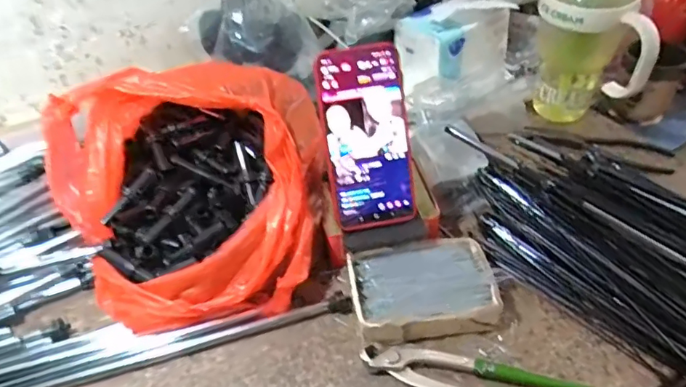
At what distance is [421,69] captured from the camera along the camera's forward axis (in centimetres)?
71.4

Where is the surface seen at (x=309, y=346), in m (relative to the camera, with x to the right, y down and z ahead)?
(-0.031, 0.139, 0.465)

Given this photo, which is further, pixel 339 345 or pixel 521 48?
pixel 521 48

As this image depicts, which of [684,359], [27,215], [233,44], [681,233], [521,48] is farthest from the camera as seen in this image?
[521,48]

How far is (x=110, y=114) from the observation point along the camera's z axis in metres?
0.522

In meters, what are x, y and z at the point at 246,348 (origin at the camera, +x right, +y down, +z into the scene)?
(-0.088, 0.140, 0.465)

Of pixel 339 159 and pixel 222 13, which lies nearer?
pixel 339 159

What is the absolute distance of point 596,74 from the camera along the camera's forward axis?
689 millimetres

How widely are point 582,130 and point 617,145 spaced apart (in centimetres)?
4.8

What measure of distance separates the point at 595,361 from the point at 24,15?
2.355 feet

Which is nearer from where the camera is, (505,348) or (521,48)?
(505,348)

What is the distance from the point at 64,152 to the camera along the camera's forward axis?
1.692 feet

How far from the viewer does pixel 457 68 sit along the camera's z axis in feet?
2.279

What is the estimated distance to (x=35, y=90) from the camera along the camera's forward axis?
675 mm

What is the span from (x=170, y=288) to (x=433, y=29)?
460 millimetres

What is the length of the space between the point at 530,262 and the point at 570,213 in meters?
0.061

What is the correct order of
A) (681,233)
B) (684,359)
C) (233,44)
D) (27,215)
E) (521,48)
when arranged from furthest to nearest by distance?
(521,48)
(233,44)
(27,215)
(681,233)
(684,359)

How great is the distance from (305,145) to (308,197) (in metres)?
0.057

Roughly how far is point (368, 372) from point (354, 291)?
7.1 centimetres

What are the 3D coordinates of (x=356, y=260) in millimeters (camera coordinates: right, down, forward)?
(13, 64, 488)

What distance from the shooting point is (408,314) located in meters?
0.450

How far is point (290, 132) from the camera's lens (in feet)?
1.703

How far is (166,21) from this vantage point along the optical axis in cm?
70.9
